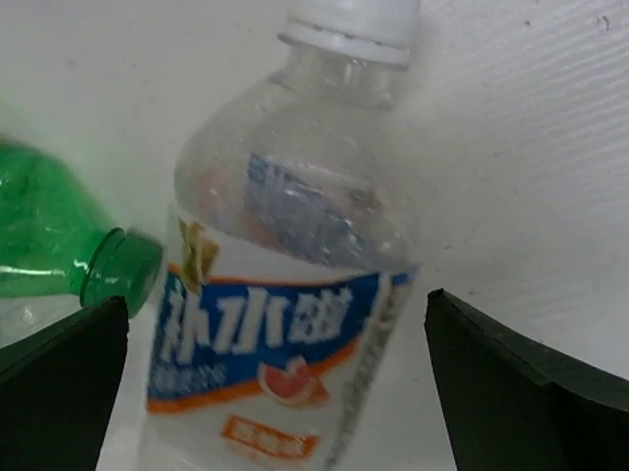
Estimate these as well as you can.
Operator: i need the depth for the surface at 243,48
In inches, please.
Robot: 6.6 in
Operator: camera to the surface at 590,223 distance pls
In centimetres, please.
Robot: 15.8 cm
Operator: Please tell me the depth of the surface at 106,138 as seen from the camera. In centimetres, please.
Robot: 19.2 cm
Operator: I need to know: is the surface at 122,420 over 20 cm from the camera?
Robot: yes
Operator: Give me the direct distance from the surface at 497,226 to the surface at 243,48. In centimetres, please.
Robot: 9.7 cm
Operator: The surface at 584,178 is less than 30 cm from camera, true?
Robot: yes
